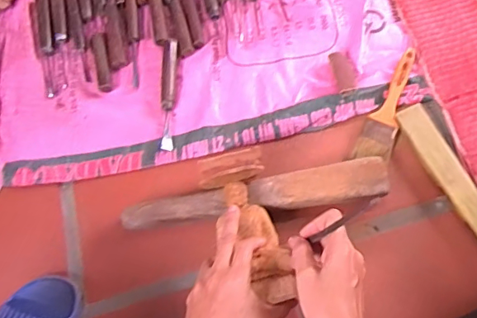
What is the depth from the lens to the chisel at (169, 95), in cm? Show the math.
Edges: (171, 38), (165, 151)
True span parallel to the image plane ≈ 15.9 cm
Apparent span = √((171 − 165)² + (151 − 38)²) = 113 px
Focal length ≈ 470 px
Distance = focal length × true span ÷ apparent span = 470 × 15.9 ÷ 113 = 66.1 cm
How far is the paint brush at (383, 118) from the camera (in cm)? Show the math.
Edges: (413, 48), (367, 156)
True span parallel to the image plane ≈ 16.1 cm
Apparent span = √((413 − 367)² + (156 − 48)²) = 117 px
Distance = focal length × true span ÷ apparent span = 470 × 16.1 ÷ 117 = 64.7 cm
